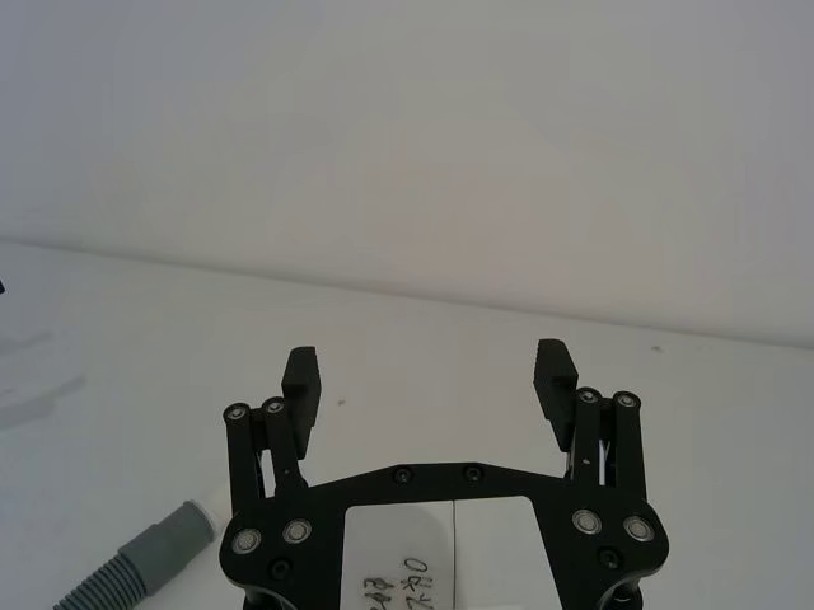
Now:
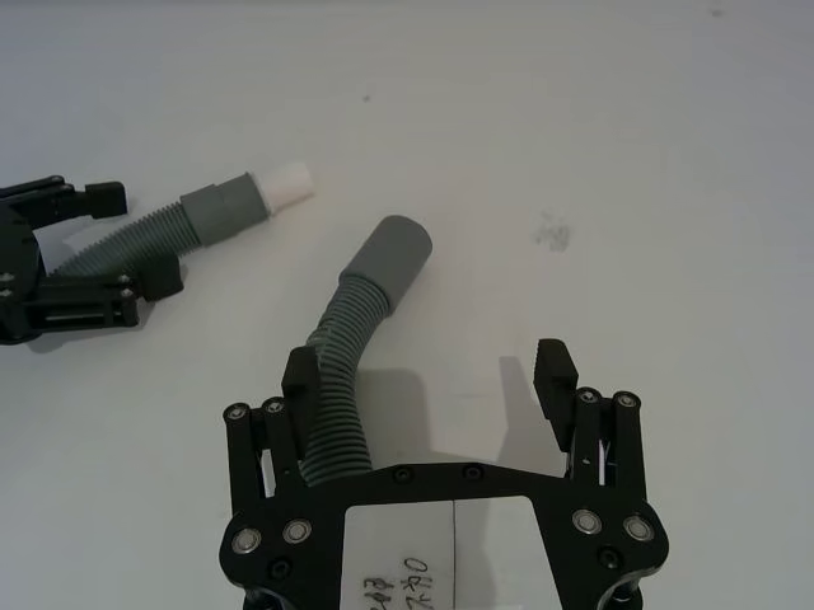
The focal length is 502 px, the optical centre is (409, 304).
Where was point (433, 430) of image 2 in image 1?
out of view
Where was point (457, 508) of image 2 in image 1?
moved
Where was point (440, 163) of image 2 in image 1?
hidden
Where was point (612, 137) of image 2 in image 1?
hidden
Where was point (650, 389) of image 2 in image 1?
out of view
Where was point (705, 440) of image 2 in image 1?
out of view
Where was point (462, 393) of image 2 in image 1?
out of view
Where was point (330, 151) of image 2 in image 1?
hidden
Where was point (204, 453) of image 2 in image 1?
out of view
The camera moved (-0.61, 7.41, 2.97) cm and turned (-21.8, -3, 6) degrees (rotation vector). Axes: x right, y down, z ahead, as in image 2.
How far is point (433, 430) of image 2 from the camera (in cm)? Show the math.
Same point in image 1: out of view, so can't triangulate
Estimated depth ≈ 18.6 cm
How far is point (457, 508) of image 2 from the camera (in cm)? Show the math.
Same point in image 1: it moved, so can't triangulate
Estimated depth ≈ 11.0 cm
